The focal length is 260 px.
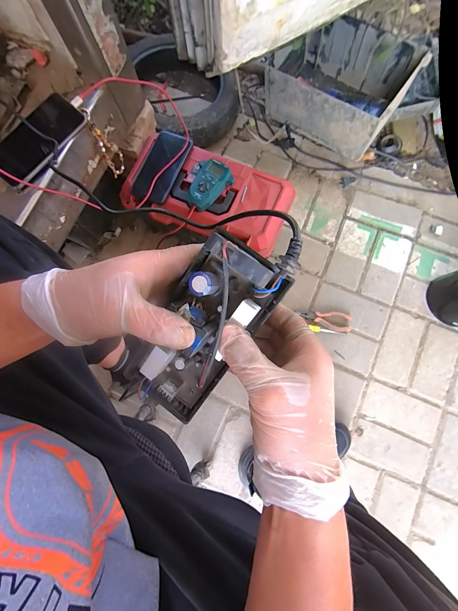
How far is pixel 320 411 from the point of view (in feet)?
0.556

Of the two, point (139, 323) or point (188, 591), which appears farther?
point (188, 591)

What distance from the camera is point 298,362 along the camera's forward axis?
0.186 meters

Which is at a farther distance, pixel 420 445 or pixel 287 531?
pixel 420 445

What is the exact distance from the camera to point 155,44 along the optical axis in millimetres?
760

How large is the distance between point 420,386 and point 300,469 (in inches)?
26.05

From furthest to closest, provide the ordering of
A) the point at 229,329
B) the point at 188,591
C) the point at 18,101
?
the point at 18,101, the point at 188,591, the point at 229,329

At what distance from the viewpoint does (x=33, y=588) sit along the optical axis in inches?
6.01

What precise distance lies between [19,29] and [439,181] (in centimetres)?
102.4

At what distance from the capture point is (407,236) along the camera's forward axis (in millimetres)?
718

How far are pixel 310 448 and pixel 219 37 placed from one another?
52.4 cm

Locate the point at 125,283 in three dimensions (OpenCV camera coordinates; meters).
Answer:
(-0.072, -0.015, 0.180)

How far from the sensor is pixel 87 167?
0.494m

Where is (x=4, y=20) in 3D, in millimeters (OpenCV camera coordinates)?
(-358, -455, 415)

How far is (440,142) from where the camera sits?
2.584 feet

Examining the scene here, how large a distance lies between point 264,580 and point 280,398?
127 millimetres

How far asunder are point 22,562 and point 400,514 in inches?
29.56

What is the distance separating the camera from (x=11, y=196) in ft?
1.377

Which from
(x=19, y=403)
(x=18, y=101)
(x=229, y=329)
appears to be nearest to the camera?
(x=229, y=329)

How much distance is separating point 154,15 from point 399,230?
1.046 meters

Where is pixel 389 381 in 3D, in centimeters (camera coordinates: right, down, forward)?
(40.4, 19.1, 65.8)

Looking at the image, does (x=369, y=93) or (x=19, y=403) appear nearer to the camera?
(x=19, y=403)

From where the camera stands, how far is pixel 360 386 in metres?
0.651
